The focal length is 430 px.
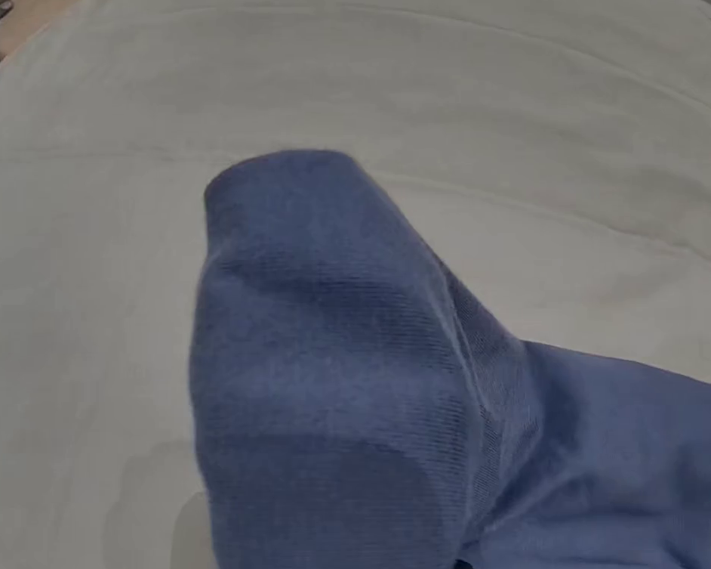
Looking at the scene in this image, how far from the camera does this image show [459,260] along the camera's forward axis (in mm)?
213

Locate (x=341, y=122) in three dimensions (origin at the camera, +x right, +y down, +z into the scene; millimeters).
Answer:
(-9, -104, 264)

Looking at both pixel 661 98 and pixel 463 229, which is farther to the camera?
pixel 661 98

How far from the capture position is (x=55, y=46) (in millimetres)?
374

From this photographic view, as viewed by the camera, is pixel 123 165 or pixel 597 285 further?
pixel 123 165

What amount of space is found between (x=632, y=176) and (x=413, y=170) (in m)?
0.153

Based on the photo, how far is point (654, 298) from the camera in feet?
0.668

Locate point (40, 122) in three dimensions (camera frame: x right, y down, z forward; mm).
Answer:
(-269, -152, 294)

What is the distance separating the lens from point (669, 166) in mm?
259

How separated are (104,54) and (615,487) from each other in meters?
0.519

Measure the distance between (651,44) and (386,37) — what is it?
319 millimetres

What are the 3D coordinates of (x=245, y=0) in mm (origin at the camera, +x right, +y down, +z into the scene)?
(-110, -294, 374)

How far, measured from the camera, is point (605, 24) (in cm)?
37.7

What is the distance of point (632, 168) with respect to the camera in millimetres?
254

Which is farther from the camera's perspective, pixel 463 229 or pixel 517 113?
pixel 517 113

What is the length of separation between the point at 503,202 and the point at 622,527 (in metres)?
0.181

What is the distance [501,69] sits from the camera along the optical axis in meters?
0.302

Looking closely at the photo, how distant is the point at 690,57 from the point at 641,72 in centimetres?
15.4

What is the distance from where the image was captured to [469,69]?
30.0cm

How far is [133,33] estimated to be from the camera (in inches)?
14.10

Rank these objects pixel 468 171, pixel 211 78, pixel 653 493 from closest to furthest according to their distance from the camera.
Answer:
pixel 653 493
pixel 468 171
pixel 211 78

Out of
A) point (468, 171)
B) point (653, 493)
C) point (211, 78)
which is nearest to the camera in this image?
point (653, 493)

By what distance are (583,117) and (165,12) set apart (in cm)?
41.3
